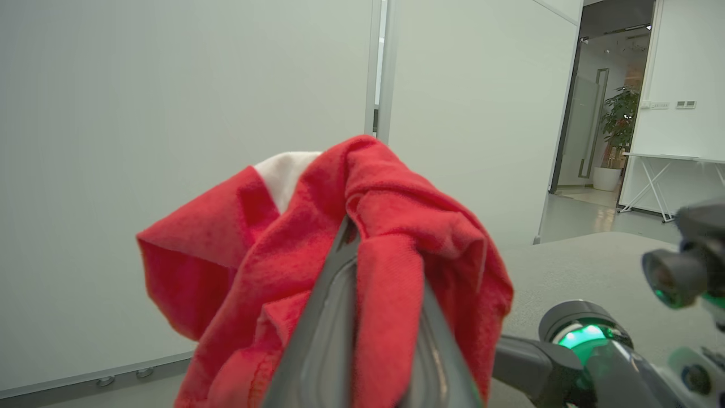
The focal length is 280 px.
The 3D distance between the spot at pixel [368, 177] and the spot at pixel [504, 85] comes to 118 centimetres.
The depth of the spot at pixel [414, 55] is 84 centimetres.
The scene depth at the spot at pixel [527, 130] is 117 centimetres.
Depth comparison of the spot at pixel [528, 188] and the spot at pixel [504, 85]: the farther is the spot at pixel [528, 188].
Along the camera's viewing axis, the spot at pixel [524, 272] is 64 centimetres out.
